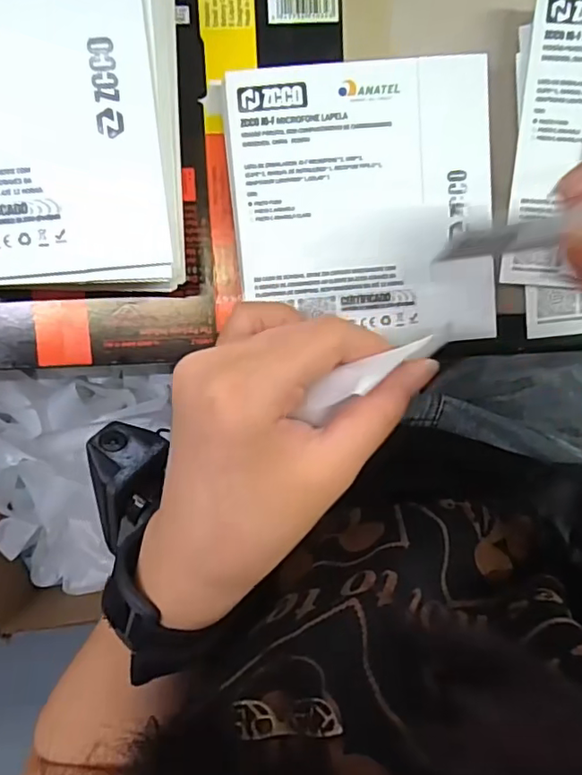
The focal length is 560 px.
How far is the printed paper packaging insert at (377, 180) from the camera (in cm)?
24.6
